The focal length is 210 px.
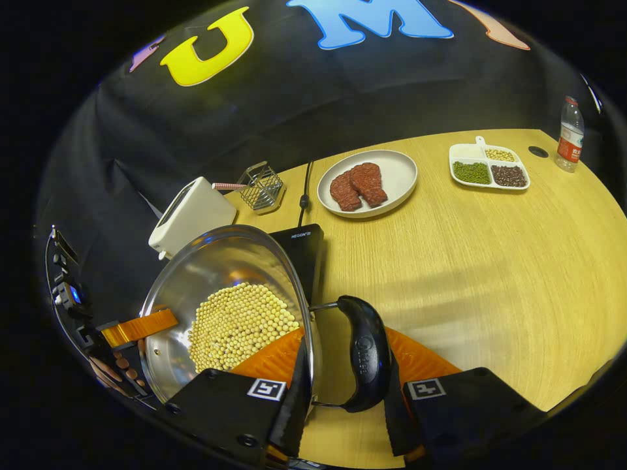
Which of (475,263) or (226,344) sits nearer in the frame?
(226,344)

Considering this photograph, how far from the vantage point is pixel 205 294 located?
0.801 ft

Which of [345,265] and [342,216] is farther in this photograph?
[342,216]

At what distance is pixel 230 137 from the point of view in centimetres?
54.1

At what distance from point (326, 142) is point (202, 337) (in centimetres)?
57.7

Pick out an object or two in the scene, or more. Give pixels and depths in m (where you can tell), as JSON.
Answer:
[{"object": "wooden table", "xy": [500, 274], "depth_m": 0.181}, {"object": "bottle", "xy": [569, 140]}, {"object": "cable", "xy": [304, 197]}, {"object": "pot", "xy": [217, 283], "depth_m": 0.244}]

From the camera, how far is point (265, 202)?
1.626ft

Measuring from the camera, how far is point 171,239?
0.391 metres

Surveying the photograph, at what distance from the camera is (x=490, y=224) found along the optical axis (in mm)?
227

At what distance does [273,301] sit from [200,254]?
0.114 meters

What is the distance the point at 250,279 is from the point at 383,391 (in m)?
0.195

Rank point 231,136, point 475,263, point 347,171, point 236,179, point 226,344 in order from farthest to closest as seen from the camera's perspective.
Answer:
point 236,179
point 231,136
point 347,171
point 475,263
point 226,344

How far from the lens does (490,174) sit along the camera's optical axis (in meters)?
0.257

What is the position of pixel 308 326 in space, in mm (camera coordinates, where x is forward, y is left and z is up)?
(106, 4, -57)

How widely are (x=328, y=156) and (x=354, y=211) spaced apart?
29.6 centimetres

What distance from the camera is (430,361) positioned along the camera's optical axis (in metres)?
0.073

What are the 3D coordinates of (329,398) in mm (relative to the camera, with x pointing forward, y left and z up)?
(182, -9, -227)

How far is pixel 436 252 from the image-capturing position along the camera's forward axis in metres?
0.254
